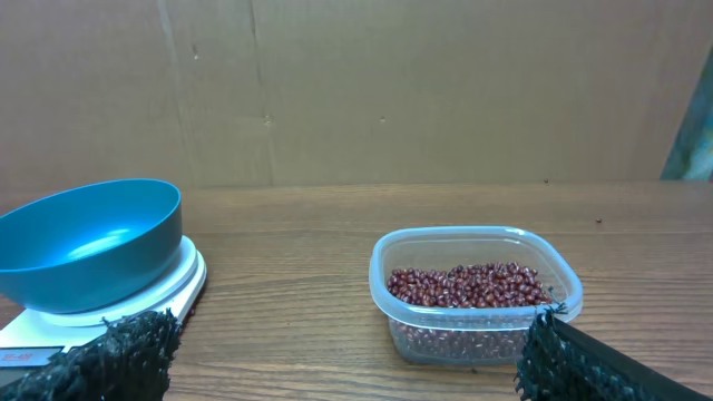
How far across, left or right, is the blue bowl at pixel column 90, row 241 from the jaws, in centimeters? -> left by 29.3 cm
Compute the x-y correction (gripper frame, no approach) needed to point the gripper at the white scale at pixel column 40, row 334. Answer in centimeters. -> left by 27.3 cm, down by 16.6 cm
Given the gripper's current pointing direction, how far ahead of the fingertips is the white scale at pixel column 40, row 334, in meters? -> ~0.161 m
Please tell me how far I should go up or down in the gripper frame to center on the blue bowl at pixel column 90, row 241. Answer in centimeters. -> down by 13.6 cm
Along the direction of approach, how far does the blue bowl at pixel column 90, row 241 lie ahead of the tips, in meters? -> ~0.268 m
